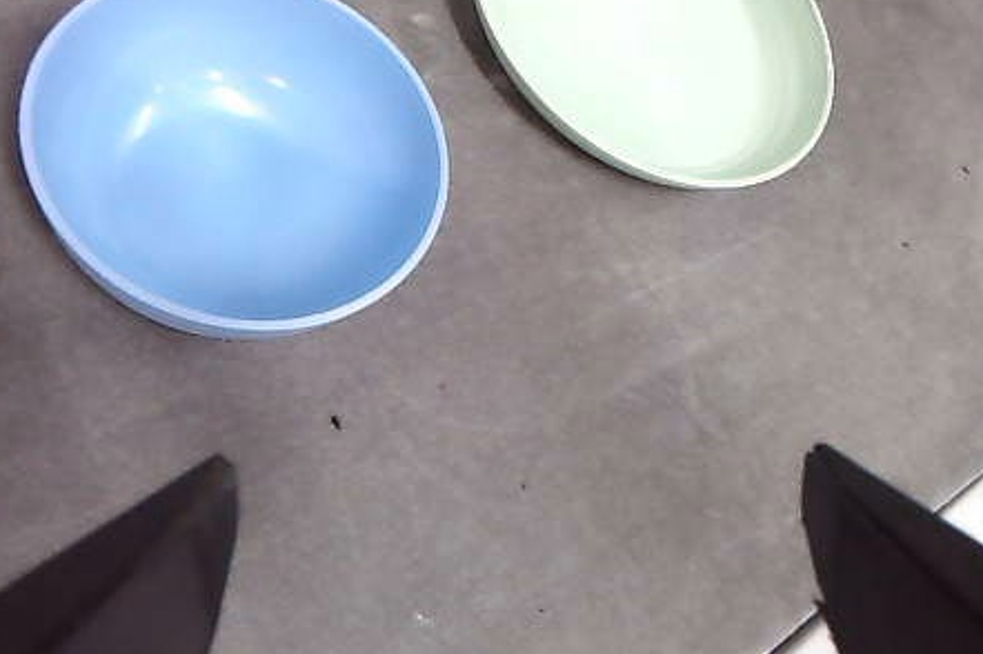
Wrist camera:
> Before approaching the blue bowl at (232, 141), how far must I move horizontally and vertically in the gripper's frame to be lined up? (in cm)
left by 11.0 centimetres, down by 2.8 centimetres
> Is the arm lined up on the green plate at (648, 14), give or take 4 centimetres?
no
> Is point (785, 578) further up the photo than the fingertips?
no
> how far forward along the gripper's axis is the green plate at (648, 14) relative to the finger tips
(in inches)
16.3 inches
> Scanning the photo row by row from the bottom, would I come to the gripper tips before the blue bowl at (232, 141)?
yes
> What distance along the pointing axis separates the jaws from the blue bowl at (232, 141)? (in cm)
26.3 centimetres
